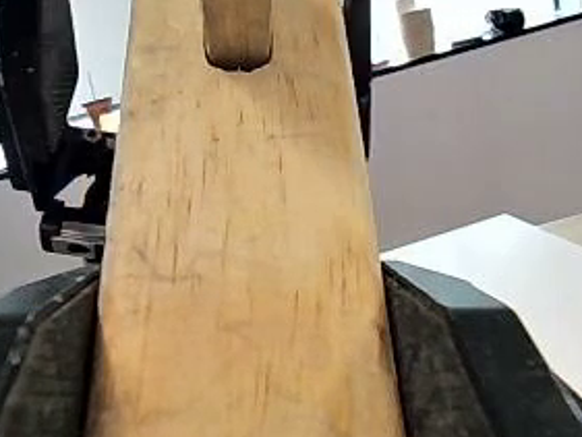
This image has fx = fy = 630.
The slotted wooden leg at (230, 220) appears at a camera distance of 0.094 m.
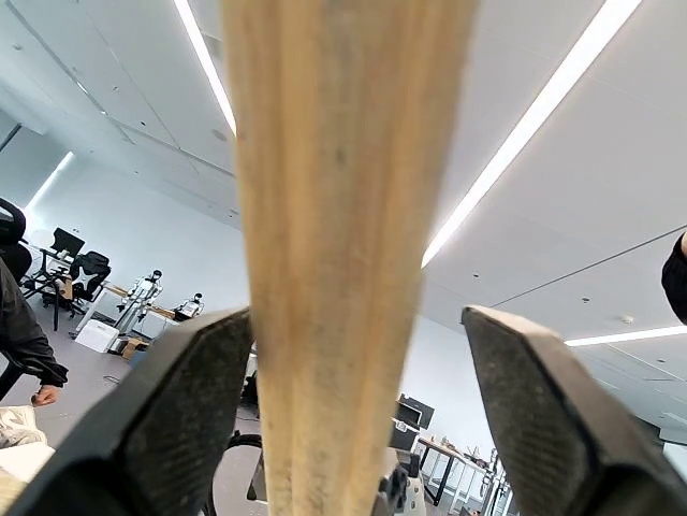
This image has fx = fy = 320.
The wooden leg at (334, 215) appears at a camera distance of 0.066 m.
